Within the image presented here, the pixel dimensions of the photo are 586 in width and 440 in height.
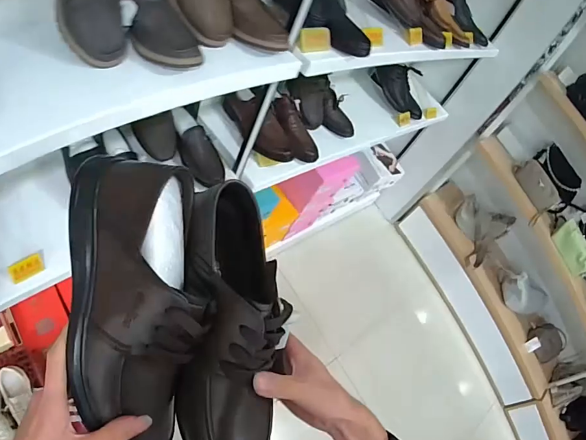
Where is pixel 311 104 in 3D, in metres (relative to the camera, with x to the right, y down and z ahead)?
(0.069, -0.353, 1.195)

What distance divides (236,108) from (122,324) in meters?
0.939

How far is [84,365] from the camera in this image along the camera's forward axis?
0.885 feet

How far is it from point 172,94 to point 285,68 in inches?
9.12

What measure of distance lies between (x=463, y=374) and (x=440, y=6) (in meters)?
1.788

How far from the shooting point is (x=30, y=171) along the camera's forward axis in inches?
31.37

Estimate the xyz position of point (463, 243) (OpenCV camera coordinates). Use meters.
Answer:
(0.955, 0.096, 2.083)

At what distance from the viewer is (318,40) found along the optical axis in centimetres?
74.0

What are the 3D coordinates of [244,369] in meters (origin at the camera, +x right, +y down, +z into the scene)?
(-0.036, 0.118, 0.301)

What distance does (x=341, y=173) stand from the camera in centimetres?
147.5

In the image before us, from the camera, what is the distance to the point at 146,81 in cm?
54.7

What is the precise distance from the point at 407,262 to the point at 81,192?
2058 mm

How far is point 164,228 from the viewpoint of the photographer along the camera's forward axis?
30.2cm

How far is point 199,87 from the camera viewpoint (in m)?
0.584

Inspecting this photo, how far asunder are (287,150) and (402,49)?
0.412 metres

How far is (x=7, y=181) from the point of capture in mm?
771

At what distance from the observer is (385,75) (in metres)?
1.419
